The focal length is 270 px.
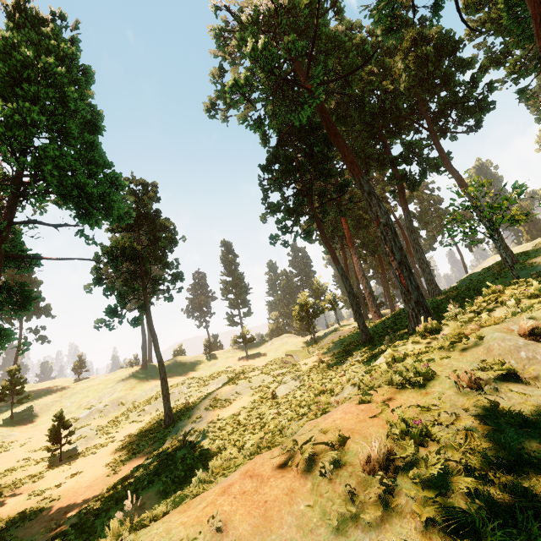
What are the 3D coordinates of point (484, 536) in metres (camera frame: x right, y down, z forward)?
(1.38, 1.72, 1.75)

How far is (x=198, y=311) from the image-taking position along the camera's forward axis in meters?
69.0

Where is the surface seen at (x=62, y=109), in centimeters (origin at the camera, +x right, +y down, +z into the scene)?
(-1066, -824, 1384)

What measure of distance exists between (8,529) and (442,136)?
44.0 metres

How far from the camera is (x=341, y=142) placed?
18766 millimetres

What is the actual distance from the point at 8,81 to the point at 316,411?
20.5 m

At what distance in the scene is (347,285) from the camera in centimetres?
2006

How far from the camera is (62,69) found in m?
12.9

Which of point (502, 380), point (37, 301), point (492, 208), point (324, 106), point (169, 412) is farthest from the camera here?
point (37, 301)

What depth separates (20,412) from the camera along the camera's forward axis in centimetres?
3419

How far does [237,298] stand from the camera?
2370 inches

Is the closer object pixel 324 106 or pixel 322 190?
pixel 324 106

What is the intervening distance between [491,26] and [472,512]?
44384 mm

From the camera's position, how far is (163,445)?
18.2 metres

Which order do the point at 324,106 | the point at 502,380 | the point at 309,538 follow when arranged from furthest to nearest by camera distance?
1. the point at 324,106
2. the point at 502,380
3. the point at 309,538

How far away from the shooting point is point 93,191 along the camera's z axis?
46.5 ft

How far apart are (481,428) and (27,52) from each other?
21.2 meters

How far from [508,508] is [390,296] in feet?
170

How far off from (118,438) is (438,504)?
28621mm

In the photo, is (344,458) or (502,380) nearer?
(344,458)

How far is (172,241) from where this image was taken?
2623 cm

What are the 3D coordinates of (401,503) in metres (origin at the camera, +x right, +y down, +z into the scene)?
(1.07, 1.89, 2.20)

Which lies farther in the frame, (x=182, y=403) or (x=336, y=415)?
(x=182, y=403)
